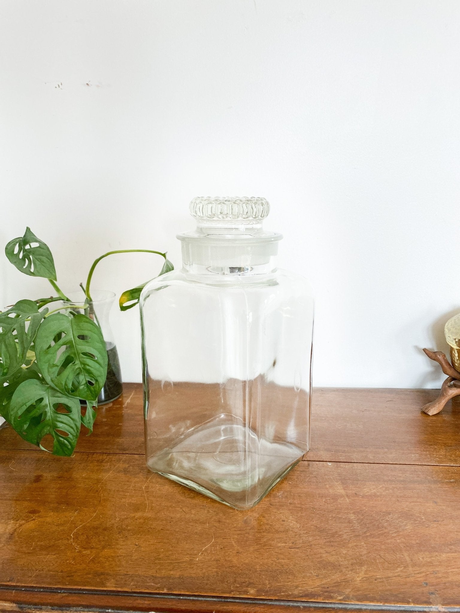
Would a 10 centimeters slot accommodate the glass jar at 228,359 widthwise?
No
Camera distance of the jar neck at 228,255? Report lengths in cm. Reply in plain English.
70.6 centimeters or so.
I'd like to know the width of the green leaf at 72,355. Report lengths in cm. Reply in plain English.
It's about 8.0 centimeters across.
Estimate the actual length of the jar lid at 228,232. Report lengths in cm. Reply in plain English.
Roughly 11.4 centimeters at its longest.
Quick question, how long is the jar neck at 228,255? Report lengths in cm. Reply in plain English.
10.5 centimeters end to end.
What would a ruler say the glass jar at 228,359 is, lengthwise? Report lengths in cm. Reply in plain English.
Maybe 35.1 centimeters.
